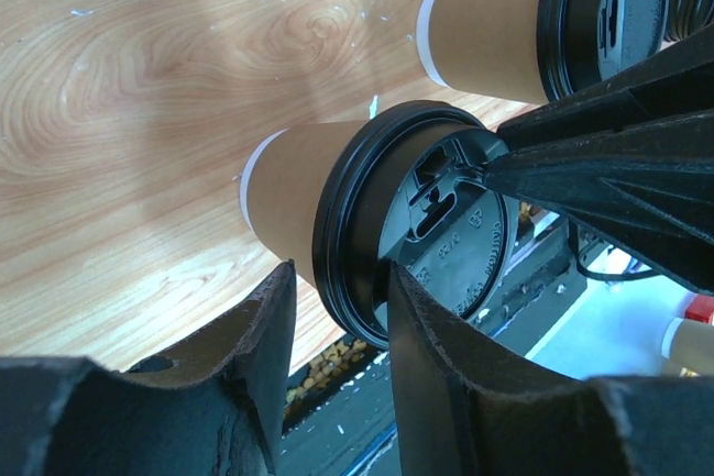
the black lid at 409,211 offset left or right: Right 2 cm.
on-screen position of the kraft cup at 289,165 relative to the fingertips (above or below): Above.
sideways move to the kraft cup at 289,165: Left 2 cm.
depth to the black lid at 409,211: 15 cm.
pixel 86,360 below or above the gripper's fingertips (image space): Below.
